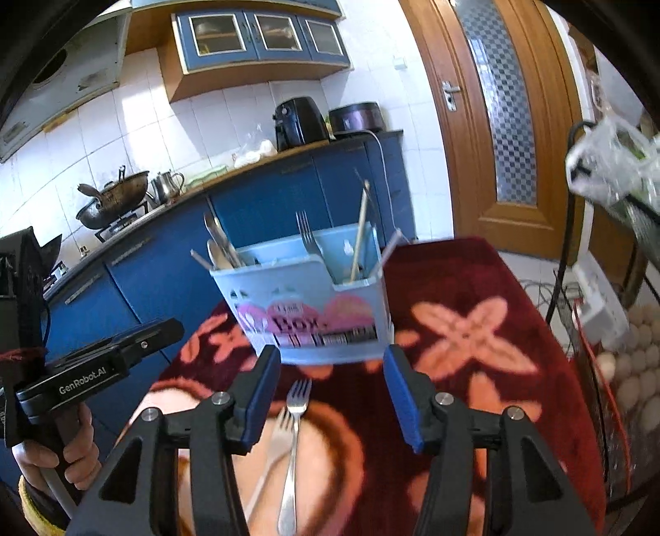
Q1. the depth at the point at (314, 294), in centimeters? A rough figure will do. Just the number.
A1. 25

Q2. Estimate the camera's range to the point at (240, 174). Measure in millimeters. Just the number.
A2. 715

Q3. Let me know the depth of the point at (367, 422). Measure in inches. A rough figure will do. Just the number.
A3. 8

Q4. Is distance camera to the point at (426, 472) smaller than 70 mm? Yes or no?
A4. No.

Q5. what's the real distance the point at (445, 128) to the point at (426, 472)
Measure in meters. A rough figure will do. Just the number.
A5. 1.53

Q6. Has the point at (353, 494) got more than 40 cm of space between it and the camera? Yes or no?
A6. No.

